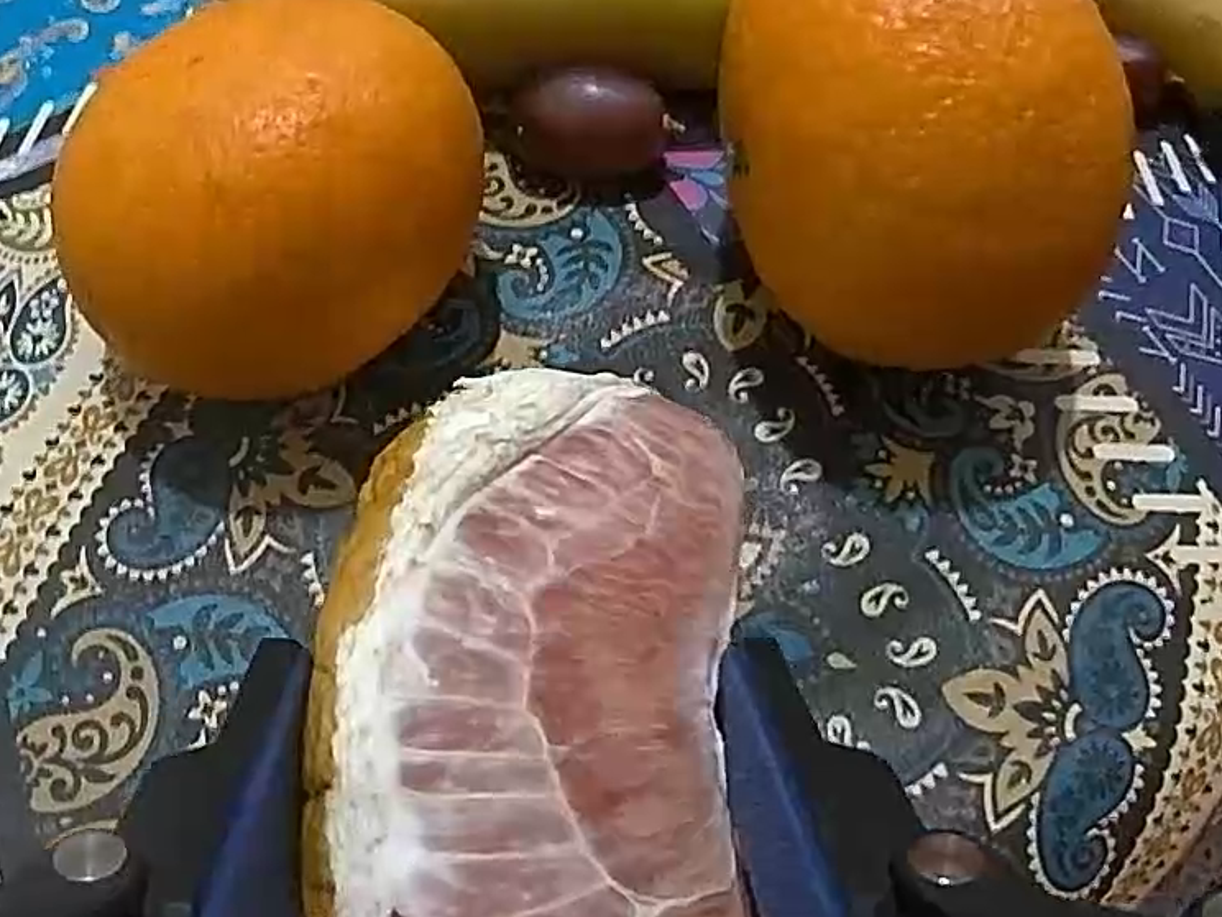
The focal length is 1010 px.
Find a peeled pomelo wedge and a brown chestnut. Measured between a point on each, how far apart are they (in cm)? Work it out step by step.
Peeled pomelo wedge: at (544, 812), depth ≈ 9.7 cm
Brown chestnut: at (585, 114), depth ≈ 15.9 cm
Difference in the image plane ≈ 8.9 cm
Depth difference = 15.9 − 9.7 = 6.2 cm
Total distance = √(difference in the image plane² + depth difference²) = √(8.9² + 6.2²) = 10.8 cm
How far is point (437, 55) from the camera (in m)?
0.13
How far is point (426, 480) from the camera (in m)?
0.12
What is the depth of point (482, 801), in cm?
9.6
